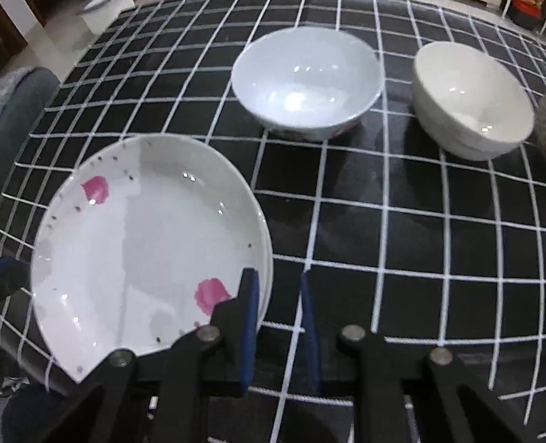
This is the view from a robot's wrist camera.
From the camera, how far is the plain white bowl near x=470, y=100 (inches)?
7.5in

Give me the depth of the white flowered bowl near x=305, y=89. (in inches)
8.7in

Relative to the camera, is the spot at x=352, y=350 farther off than the spot at x=325, y=74? Write 1 for yes and 0 for no.
0

Using depth, how far is the plain white bowl near x=470, y=100 from the white flowered bowl near x=305, y=89 (inches)?
6.0in

How far is the spot at x=458, y=197 from where the picture was taken (inches)?
7.2in

What is the depth value of the spot at x=502, y=275 (inches)?
6.3in

Length of the straight line joining the white grid near x=372, y=212 and the spot at x=352, y=350 (inches)?
5.4in

What is the distance between the camera and the white grid near x=372, y=212 (inches)?
7.6in

